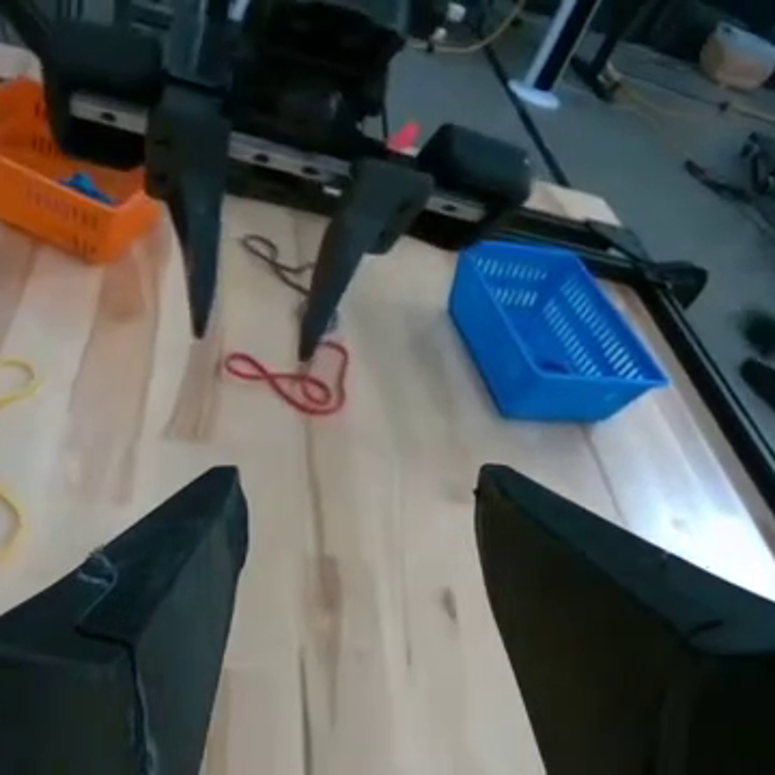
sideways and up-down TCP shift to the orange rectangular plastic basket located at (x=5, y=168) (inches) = left by 8.1 and up by 1.0
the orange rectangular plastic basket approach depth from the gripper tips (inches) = 14.8
